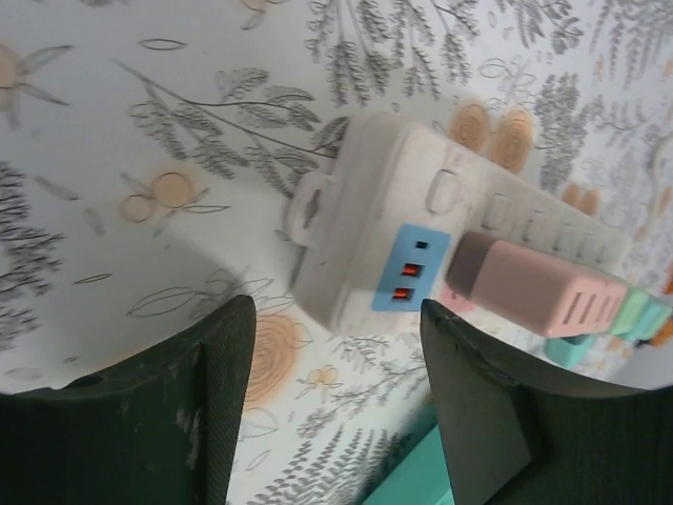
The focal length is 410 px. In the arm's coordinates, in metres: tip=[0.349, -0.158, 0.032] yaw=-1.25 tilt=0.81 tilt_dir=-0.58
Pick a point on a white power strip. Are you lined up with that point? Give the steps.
White power strip: pixel (403, 184)
Where the gripper would land if lowered vertically: (335, 305)
Error right in the image ≈ 0.020 m
Error up in the image ≈ 0.043 m
Image right, in the arm's axes = (cos(yaw), sin(yaw)) = (cos(-1.25), sin(-1.25)) = (0.315, -0.949)
Image up, in the arm's axes = (-sin(yaw), cos(yaw)) = (0.949, 0.315)
Move = error right × image right + error up × image up = 0.020 × (0.315, -0.949) + 0.043 × (0.949, 0.315) = (0.047, -0.005) m
Goal = tip + move = (0.349, -0.158) + (0.047, -0.005) = (0.396, -0.163) m
Distance to move = √(0.047² + (-0.005)²) = 0.047 m
Lined up (within 0.02 m)? 0.047 ≥ 0.02, so no
